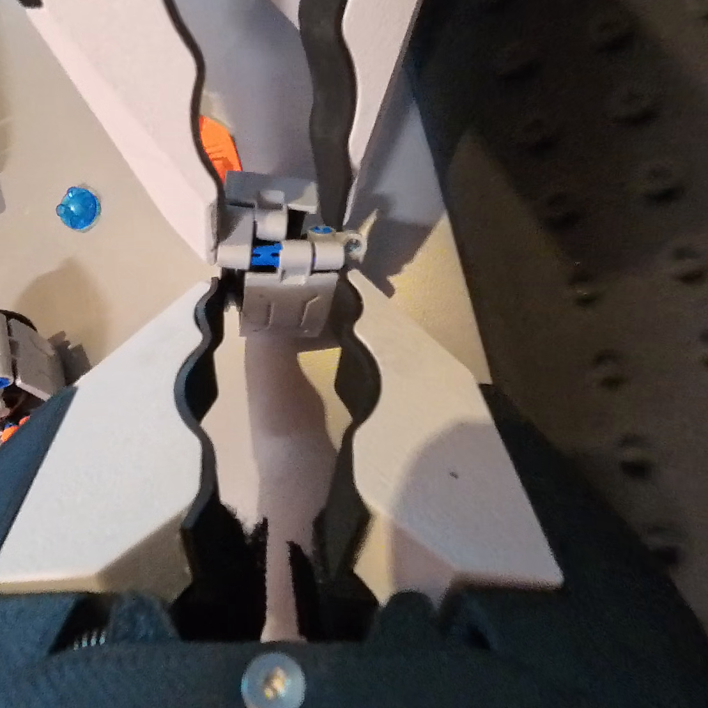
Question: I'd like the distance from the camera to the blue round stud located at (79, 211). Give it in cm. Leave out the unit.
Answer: 17.3

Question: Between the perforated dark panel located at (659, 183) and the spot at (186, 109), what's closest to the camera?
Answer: spot at (186, 109)

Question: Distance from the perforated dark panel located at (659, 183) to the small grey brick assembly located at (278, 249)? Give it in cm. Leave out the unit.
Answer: 9.9

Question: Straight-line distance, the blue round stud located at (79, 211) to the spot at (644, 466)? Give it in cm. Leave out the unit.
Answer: 19.2

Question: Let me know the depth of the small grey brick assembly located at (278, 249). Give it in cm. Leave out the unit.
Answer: 12.3

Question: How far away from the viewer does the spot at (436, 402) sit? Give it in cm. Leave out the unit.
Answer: 9.2

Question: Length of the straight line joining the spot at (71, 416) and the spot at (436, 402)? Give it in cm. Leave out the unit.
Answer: 6.2

